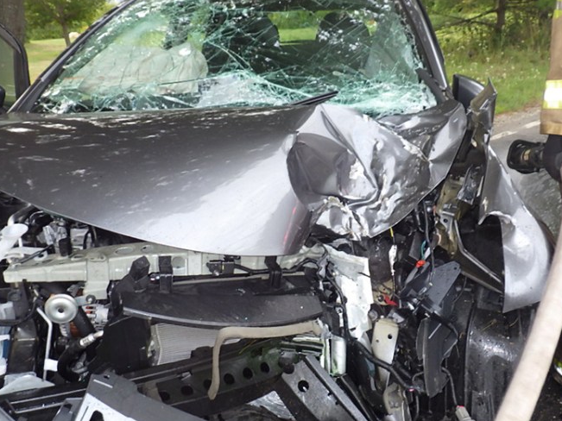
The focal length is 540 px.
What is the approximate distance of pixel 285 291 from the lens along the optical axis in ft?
5.07

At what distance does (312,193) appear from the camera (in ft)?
4.91

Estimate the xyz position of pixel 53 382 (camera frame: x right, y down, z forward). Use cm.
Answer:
(-67, 51, 161)

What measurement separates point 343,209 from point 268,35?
142cm

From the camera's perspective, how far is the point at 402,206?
1.55 meters

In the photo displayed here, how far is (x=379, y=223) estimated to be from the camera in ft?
4.99

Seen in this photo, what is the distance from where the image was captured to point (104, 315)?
1.58 meters

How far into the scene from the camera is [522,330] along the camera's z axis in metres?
1.81

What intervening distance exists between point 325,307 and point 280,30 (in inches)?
62.9

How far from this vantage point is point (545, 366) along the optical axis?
45.6 inches

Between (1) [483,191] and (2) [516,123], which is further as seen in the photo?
(2) [516,123]

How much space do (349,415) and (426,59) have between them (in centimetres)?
163

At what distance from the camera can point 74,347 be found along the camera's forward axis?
1.59 m

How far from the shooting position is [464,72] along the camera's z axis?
8.73m

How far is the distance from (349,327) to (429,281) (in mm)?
285

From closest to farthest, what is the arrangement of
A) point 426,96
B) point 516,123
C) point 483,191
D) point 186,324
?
point 186,324 < point 483,191 < point 426,96 < point 516,123

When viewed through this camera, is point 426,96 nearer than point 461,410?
No

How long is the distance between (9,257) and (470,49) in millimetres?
10270

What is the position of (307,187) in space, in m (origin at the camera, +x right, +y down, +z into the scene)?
(0.07, -0.06, 1.50)

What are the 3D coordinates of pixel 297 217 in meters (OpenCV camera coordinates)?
(0.04, 0.02, 1.42)

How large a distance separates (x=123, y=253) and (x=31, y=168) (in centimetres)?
33

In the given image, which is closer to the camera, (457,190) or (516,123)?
(457,190)

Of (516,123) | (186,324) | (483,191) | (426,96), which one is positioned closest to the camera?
(186,324)
